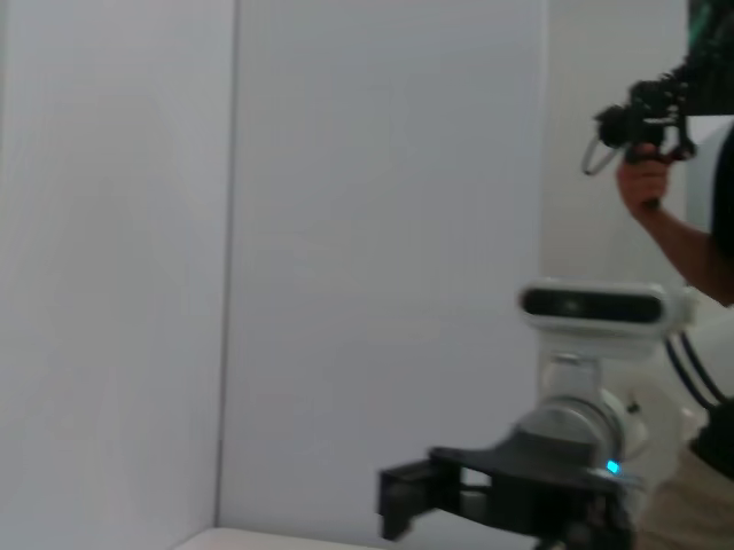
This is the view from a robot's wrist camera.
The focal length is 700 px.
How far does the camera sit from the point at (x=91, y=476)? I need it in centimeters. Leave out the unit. 63.5
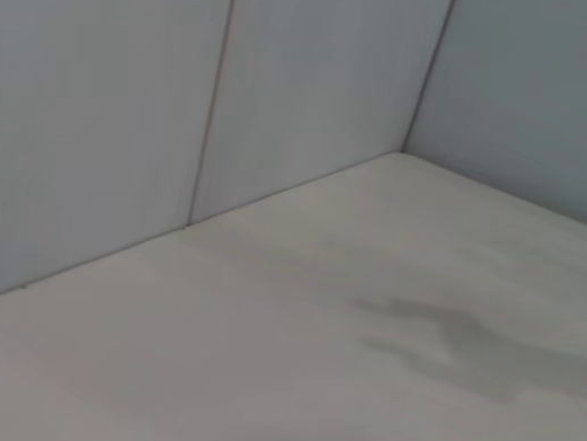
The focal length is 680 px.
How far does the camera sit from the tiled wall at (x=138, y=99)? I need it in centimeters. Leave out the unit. 38.5
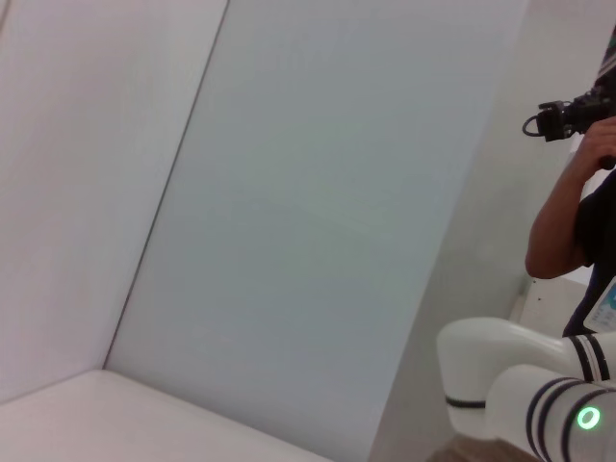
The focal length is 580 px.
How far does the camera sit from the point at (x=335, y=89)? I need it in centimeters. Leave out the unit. 78.3
